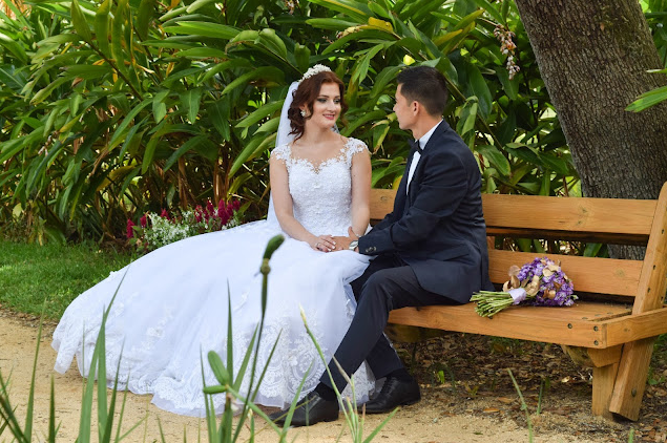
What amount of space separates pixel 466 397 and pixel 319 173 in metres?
1.26

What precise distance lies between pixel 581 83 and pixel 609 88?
0.39 feet

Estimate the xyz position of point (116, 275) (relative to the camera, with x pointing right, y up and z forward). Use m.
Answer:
(-1.01, -0.25, 4.02)

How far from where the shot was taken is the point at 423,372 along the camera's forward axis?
395 cm

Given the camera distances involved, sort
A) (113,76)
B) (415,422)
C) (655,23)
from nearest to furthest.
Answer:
(415,422)
(655,23)
(113,76)

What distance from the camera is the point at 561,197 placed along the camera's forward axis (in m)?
3.60

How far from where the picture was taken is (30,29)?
693 centimetres

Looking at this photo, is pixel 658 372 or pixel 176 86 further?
pixel 176 86

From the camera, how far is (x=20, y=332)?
4720 mm

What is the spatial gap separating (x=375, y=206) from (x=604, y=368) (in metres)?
1.49

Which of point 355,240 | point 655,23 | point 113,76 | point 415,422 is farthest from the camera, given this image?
point 113,76

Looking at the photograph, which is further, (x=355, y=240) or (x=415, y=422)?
(x=355, y=240)

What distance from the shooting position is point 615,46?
3677 millimetres

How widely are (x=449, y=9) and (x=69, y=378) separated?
3090mm

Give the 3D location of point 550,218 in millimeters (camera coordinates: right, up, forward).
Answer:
(896, 11, 3576)

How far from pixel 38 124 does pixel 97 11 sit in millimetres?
1407

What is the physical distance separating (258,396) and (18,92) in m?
4.36

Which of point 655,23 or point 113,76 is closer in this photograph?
point 655,23

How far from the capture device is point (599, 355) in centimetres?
305

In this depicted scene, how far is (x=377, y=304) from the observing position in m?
3.28

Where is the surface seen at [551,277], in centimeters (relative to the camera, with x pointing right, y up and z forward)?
(84, -22, 333)

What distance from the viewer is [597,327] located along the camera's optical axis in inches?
115

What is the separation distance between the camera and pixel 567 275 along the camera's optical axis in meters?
3.48
